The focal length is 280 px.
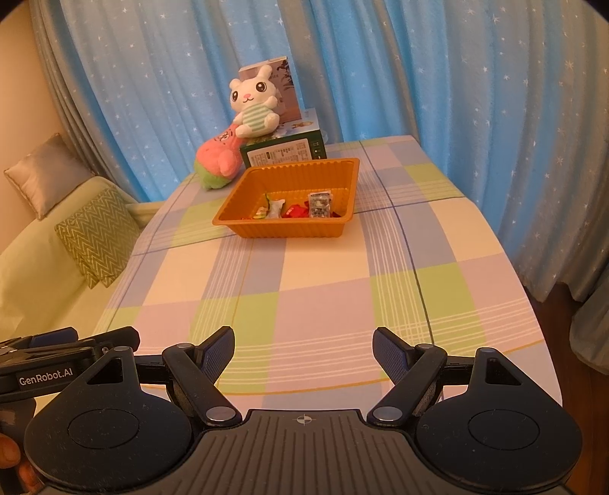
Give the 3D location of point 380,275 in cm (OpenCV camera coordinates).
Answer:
(11.8, 1.9, 43.7)

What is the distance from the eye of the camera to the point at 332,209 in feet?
1.922

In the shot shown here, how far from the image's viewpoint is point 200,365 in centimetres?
9.0

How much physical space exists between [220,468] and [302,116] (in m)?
0.839

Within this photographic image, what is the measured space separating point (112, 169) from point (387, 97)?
4.853ft

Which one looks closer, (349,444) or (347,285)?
(349,444)

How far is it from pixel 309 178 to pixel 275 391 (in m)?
0.469

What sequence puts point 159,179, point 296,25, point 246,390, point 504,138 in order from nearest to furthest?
point 246,390 → point 296,25 → point 504,138 → point 159,179

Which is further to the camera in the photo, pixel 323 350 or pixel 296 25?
pixel 296 25

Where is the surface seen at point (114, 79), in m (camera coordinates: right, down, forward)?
(-0.919, -0.889, 0.921)

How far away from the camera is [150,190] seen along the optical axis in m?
1.425

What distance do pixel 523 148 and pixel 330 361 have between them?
99.3cm

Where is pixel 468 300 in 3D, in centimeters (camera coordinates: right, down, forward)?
(23.6, 5.4, 36.0)

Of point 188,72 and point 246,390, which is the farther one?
point 188,72

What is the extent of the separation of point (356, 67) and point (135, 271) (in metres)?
0.896

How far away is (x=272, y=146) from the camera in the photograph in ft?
2.119

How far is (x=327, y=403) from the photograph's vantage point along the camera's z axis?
1.025 ft

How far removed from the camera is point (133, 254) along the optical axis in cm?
65.3

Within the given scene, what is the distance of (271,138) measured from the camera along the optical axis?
638 millimetres

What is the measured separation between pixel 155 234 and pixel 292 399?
589mm

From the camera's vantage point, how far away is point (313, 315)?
413 mm

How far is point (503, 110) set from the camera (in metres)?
0.653

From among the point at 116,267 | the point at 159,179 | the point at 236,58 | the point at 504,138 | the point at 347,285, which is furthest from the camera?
the point at 159,179
